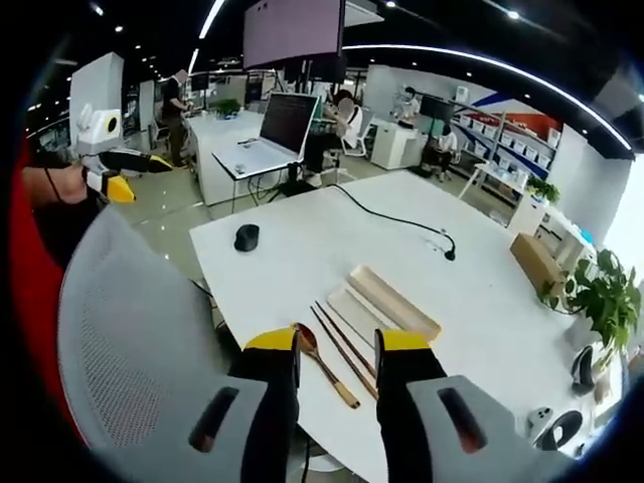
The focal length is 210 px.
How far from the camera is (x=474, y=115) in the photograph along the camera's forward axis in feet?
14.315

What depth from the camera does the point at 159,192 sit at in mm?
2280

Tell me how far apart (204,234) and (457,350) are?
0.709 m

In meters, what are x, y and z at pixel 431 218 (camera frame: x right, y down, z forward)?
(0.397, -0.067, 0.801)

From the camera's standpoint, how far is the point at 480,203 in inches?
134.83

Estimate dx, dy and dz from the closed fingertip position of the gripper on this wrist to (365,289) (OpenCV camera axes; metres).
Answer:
(0.061, 0.065, 0.335)

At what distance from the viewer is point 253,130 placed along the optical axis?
2005 millimetres

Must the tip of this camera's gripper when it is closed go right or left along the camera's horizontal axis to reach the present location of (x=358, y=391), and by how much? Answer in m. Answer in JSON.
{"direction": "right", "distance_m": 0.031}

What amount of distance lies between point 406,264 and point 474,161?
19.568 ft

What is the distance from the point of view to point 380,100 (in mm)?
5530

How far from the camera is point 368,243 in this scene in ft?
2.018

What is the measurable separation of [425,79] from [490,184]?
3739 mm

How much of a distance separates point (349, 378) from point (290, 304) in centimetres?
19.0

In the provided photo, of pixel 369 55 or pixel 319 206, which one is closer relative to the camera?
pixel 319 206

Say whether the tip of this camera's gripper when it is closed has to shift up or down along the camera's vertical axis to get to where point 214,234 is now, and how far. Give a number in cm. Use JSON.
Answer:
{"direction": "up", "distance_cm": 5.6}

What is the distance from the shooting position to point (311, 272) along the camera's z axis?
493mm

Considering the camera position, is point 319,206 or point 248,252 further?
point 319,206

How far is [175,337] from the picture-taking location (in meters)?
0.259

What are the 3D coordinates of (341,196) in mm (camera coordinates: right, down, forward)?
(33, -154, 837)

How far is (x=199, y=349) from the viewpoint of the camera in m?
0.296

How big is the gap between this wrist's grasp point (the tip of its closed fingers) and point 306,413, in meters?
0.252

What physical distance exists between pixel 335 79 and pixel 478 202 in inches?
134.29

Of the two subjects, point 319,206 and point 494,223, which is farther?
point 494,223

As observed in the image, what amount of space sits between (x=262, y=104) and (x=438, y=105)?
3848 millimetres

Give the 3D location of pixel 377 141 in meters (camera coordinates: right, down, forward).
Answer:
(0.865, -1.827, 3.800)

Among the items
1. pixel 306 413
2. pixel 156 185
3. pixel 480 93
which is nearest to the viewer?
pixel 306 413

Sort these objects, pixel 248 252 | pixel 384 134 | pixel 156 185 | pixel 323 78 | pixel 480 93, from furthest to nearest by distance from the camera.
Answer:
1. pixel 480 93
2. pixel 384 134
3. pixel 156 185
4. pixel 323 78
5. pixel 248 252
